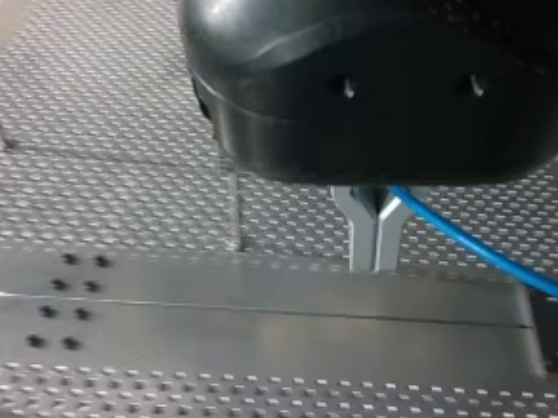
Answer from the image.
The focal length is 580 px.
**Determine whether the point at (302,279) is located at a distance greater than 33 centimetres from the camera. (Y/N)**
Y

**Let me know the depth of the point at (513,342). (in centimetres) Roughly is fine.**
52 centimetres

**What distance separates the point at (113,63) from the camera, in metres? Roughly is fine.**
0.81 metres

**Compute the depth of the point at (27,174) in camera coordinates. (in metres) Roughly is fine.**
0.66 metres

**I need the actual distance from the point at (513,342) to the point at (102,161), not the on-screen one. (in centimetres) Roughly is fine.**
48 centimetres

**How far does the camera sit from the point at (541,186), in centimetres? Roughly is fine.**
67 centimetres

